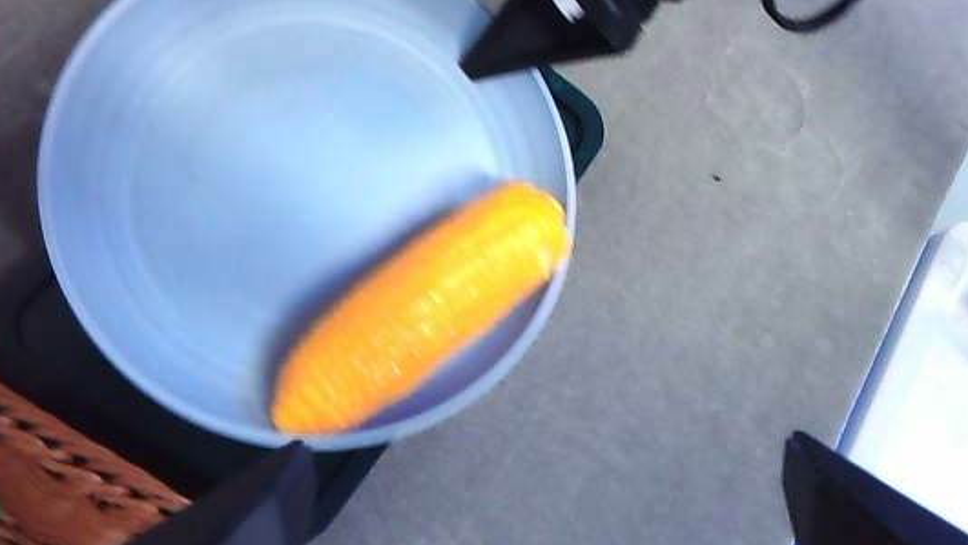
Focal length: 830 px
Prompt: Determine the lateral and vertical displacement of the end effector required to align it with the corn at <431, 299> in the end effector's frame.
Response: 50mm to the left, 62mm down

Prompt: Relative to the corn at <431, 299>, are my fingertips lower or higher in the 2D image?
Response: lower

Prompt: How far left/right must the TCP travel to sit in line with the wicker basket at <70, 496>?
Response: 168mm to the left

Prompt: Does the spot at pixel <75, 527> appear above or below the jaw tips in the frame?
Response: below

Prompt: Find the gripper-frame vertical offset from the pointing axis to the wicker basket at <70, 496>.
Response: 107mm down

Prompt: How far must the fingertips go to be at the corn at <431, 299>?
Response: 218mm

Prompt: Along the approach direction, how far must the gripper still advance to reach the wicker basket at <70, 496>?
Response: 136mm

